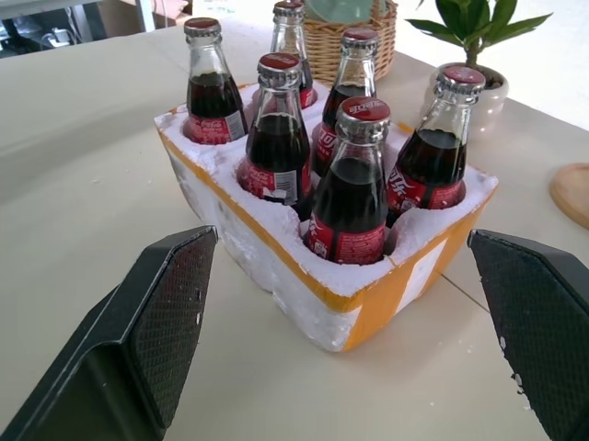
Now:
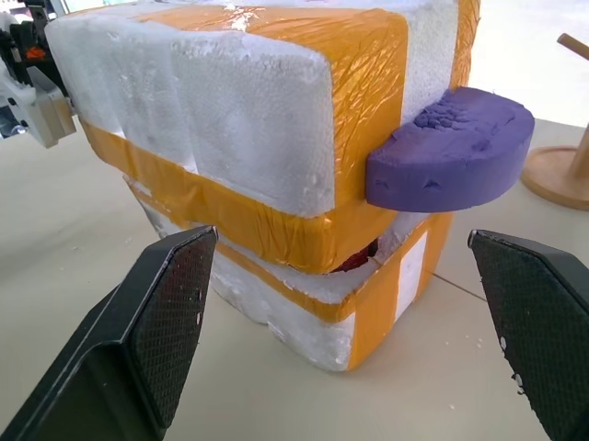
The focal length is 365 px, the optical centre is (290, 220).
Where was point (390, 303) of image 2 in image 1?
[395, 299]
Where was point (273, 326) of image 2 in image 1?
[278, 297]
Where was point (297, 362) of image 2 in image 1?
[295, 334]
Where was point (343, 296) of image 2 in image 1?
[354, 291]
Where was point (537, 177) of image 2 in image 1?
[568, 195]
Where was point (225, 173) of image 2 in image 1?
moved
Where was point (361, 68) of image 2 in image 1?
moved
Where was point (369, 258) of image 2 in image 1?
[385, 257]
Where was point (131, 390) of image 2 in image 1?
on the gripper
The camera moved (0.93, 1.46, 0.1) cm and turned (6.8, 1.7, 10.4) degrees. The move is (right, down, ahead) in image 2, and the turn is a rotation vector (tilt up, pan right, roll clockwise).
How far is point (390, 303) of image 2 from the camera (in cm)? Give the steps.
Match in image 1: (395, 299)
Lens distortion: small
With the camera's turn undone = (395, 299) rotated by (-6.8, -1.7, -10.4) degrees = (403, 325)
Parallax in y = 325 − 303 = 22 px
Pixels from centre = 325 − 220 = 105 px
Depth = (focal length × move down − pixels from centre × move ahead) ÷ parallax = (365 × 1.46 − 105 × 0.1) ÷ 22 = (532.9 − 10.5) ÷ 22 = 522.4 ÷ 22 = 23.7 cm
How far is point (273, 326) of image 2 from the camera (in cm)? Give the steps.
Match in image 1: (278, 297)
Lens distortion: small
With the camera's turn undone = (278, 297) rotated by (-6.8, -1.7, -10.4) degrees = (285, 345)
Parallax in y = 345 − 326 = 19 px
Pixels from centre = 345 − 220 = 125 px
Depth = (focal length × move down − pixels from centre × move ahead) ÷ parallax = (365 × 1.46 − 125 × 0.1) ÷ 19 = (532.9 − 12.5) ÷ 19 = 520.4 ÷ 19 = 27.4 cm
